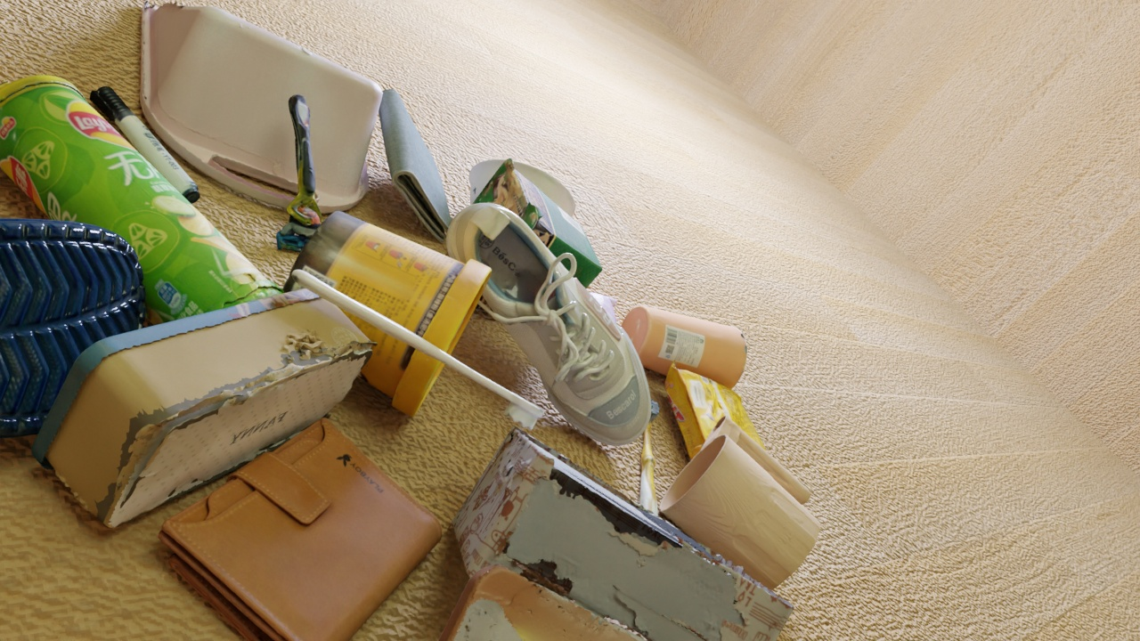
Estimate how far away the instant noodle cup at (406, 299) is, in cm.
57.2
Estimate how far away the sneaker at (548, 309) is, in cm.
65.5
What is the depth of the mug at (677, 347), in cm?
86.6
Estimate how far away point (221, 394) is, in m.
0.409
